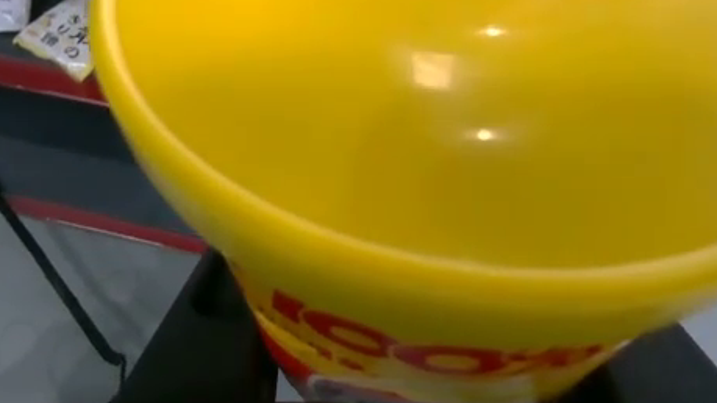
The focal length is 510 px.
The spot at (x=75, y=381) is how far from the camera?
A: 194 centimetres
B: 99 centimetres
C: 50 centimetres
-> B: 99 centimetres
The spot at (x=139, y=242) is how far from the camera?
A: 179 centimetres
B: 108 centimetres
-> B: 108 centimetres
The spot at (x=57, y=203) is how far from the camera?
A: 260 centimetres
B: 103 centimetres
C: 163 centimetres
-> B: 103 centimetres
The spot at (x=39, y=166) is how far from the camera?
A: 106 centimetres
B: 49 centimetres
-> A: 106 centimetres
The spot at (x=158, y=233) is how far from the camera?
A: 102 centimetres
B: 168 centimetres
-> A: 102 centimetres
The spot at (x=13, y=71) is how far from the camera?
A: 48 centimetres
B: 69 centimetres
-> B: 69 centimetres
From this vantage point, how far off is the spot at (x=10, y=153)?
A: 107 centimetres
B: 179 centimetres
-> A: 107 centimetres
